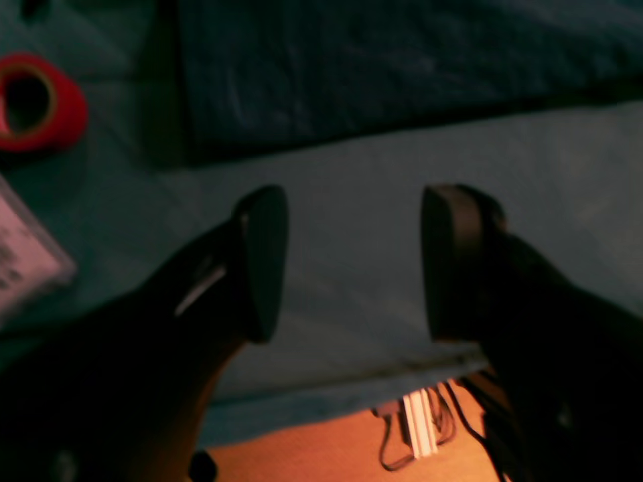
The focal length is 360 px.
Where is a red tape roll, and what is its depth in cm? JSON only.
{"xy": [54, 132], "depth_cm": 17.0}
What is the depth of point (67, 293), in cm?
18.2
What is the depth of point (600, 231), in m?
0.222
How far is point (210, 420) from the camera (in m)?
0.189
